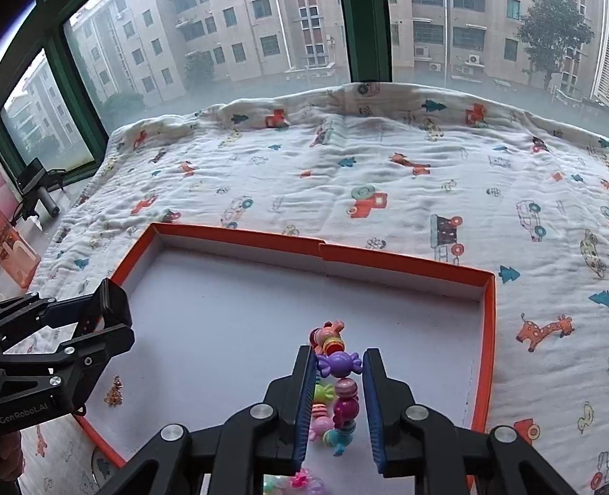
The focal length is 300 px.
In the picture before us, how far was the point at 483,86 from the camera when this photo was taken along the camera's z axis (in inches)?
12.37

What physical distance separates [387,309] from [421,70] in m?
0.342

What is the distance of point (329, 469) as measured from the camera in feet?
0.411

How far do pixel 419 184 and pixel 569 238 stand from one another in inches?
6.14

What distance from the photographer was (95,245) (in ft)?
1.084

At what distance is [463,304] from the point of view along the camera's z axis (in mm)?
172

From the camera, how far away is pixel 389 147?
1.016 ft

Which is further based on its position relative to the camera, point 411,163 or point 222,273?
point 411,163

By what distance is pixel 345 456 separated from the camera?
128 mm

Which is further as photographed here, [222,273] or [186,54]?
[186,54]

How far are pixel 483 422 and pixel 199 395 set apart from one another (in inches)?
6.74

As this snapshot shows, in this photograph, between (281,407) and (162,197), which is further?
(162,197)

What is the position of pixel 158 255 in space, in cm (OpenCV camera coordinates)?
(-15.1, 0.5, 27.9)

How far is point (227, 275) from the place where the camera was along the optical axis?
0.775ft

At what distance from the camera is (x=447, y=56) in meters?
0.304

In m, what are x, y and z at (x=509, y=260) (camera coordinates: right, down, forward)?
(0.160, 0.006, 0.190)

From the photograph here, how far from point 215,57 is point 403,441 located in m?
0.519

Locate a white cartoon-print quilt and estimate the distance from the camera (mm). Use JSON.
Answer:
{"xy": [430, 186], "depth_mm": 259}
